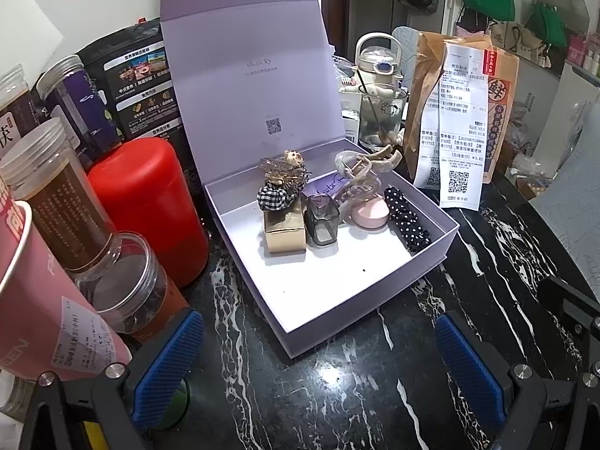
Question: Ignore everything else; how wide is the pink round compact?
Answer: 46 mm

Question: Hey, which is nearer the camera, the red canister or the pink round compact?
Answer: The red canister

